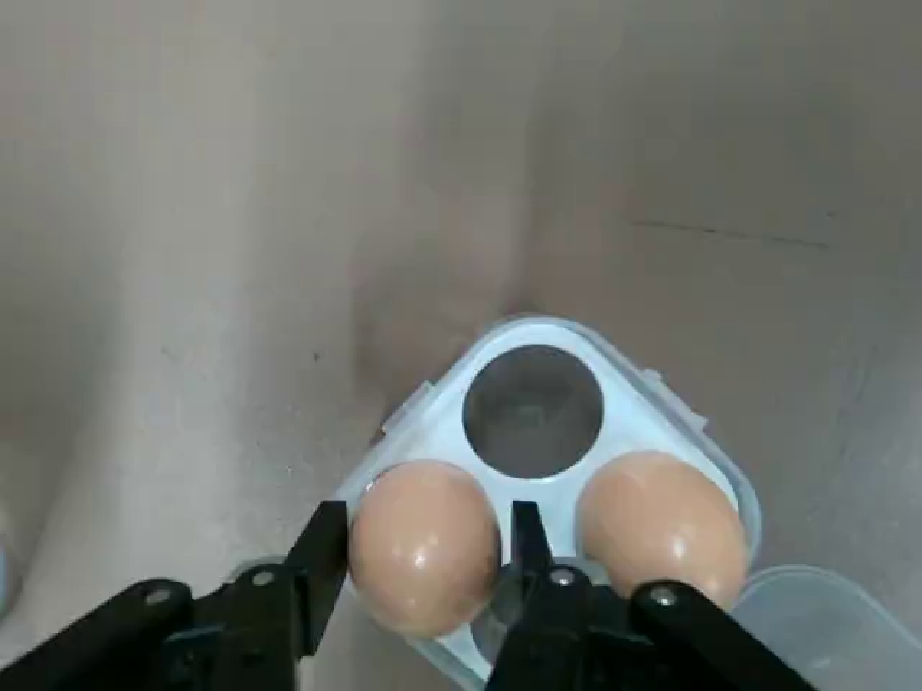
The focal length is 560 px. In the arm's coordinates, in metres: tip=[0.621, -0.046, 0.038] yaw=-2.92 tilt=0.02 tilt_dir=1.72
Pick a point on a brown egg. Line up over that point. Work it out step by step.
Brown egg: pixel (422, 544)
Where the gripper would land: (433, 534)
Offset right in the picture: about -0.001 m
Offset up in the picture: about 0.010 m
Picture right, in the arm's axes = (cos(yaw), sin(yaw)) = (cos(-2.92), sin(-2.92)) = (-0.976, -0.220)
Picture up, in the arm's axes = (-sin(yaw), cos(yaw)) = (0.220, -0.976)
Move = offset right * picture right + offset up * picture up = -0.001 * (-0.976, -0.220) + 0.010 * (0.220, -0.976) = (0.003, -0.010) m
New position = tip + move = (0.621, -0.046) + (0.003, -0.010) = (0.624, -0.056) m
Length of the move = sqrt(0.003^2 + (-0.010)^2) = 0.010 m
Lined up to begin with (within 0.02 m)? 0.010 < 0.02, so yes
